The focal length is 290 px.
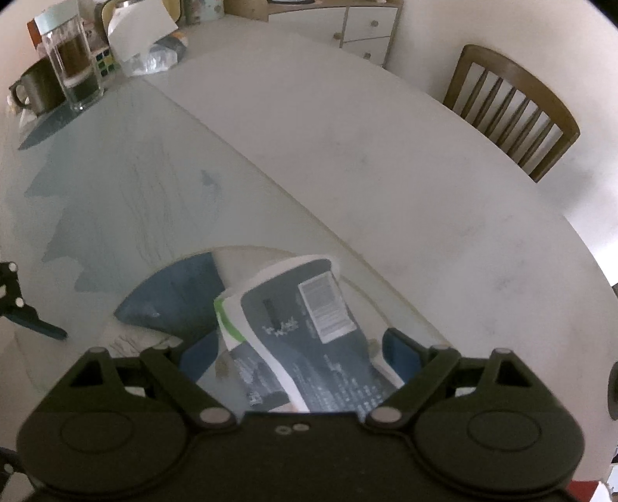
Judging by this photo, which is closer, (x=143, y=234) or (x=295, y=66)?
(x=143, y=234)

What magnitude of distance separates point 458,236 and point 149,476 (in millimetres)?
279

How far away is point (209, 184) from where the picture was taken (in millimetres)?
234

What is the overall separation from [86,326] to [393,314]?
231 mm

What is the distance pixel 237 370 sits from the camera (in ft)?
0.553

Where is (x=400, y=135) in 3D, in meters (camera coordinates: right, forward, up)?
(0.106, 0.305, 0.134)

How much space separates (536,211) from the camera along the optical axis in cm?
28.1

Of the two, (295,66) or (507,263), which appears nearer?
(507,263)

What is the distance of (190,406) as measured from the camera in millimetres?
56

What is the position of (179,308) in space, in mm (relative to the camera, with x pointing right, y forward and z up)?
(-90, 186, -39)

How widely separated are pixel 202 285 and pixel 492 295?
0.245 m

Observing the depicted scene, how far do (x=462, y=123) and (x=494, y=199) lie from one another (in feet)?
0.444

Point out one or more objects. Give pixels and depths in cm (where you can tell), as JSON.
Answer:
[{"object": "table", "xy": [412, 154], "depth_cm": 29.2}, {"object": "pack", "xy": [296, 328]}, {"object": "glass jar", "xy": [72, 64]}, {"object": "mug", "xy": [34, 89]}]

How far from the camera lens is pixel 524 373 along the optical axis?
0.065 metres

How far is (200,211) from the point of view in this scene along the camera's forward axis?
0.724 ft

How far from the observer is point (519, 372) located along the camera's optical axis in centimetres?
6.6

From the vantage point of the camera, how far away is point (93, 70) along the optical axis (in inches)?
10.98

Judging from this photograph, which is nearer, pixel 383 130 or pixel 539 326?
pixel 539 326
